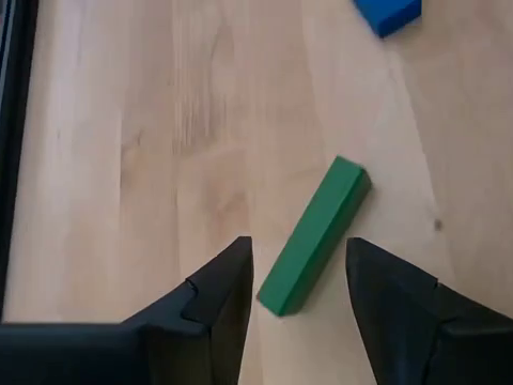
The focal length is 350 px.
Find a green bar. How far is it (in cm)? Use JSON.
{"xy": [315, 235], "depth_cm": 15.0}
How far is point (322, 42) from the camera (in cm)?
19.8
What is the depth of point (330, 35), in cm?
19.7
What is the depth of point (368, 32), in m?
0.188
